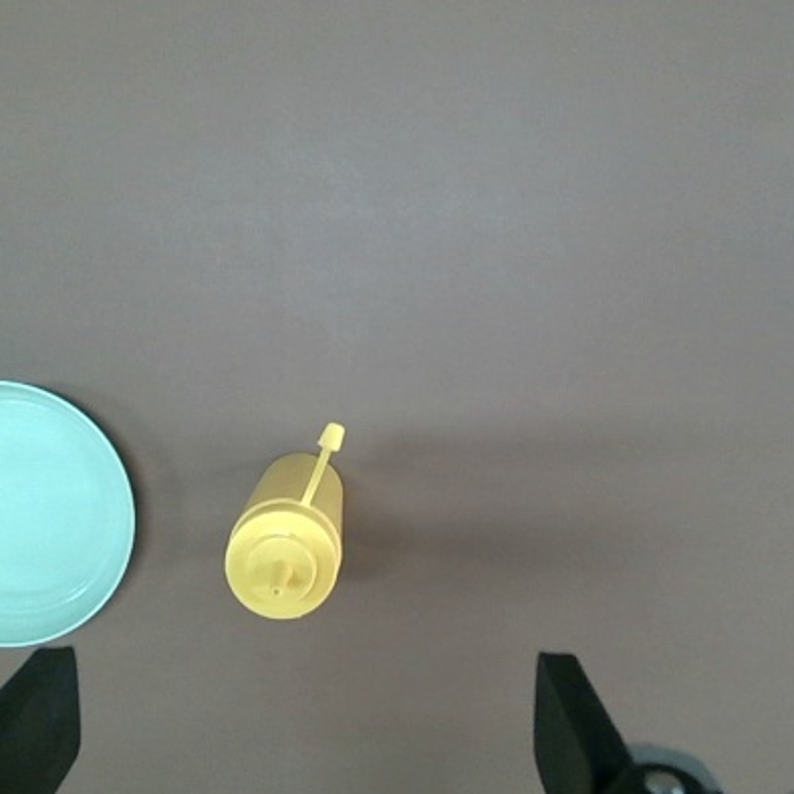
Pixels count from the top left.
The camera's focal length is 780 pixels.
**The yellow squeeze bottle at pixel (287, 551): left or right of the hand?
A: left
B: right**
A

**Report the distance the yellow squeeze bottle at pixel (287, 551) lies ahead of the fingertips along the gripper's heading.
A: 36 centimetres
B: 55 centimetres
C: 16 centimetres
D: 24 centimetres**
D

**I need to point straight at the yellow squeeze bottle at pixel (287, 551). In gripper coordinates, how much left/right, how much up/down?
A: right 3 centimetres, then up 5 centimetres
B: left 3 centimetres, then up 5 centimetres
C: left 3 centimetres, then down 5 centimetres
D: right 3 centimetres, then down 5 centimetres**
C

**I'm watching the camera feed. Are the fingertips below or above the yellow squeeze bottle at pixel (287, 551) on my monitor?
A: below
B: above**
A

